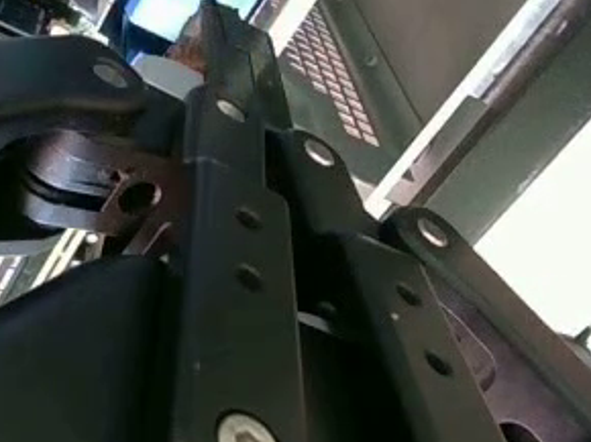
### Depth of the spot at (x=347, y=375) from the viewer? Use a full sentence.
The spot at (x=347, y=375) appears at a camera distance of 91 mm.

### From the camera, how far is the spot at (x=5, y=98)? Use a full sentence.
In this image, the depth of the spot at (x=5, y=98) is roughly 91 mm.

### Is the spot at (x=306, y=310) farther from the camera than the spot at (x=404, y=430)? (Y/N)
Y

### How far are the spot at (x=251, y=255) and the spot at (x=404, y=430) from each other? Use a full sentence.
The real-world distance between the spot at (x=251, y=255) and the spot at (x=404, y=430) is approximately 22 mm.

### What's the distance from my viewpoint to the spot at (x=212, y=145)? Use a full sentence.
From the viewpoint of this photo, the spot at (x=212, y=145) is 106 mm away.

